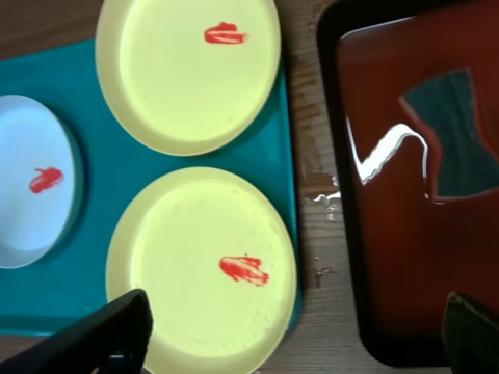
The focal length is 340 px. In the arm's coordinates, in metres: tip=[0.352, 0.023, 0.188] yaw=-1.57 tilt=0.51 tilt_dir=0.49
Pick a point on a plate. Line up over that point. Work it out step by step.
Plate: pixel (202, 250)
Going straight down, the gripper lands at: (354, 231)
Offset right in the picture ≈ -0.137 m
Offset up in the picture ≈ -0.023 m
Picture right, in the arm's axes = (cos(yaw), sin(yaw)) = (cos(-1.57), sin(-1.57)) = (0.001, -1.000)
Picture up, in the arm's axes = (-sin(yaw), cos(yaw)) = (1.000, 0.001)
Move = offset right × picture right + offset up × picture up = -0.137 × (0.001, -1.000) + (-0.023) × (1.000, 0.001) = (-0.023, 0.137) m
New position = tip + move = (0.352, 0.023) + (-0.023, 0.137) = (0.329, 0.160) m
Distance to move = √((-0.023)² + 0.137²) = 0.139 m
Lined up already (within 0.02 m)? 0.139 ≥ 0.02, so no
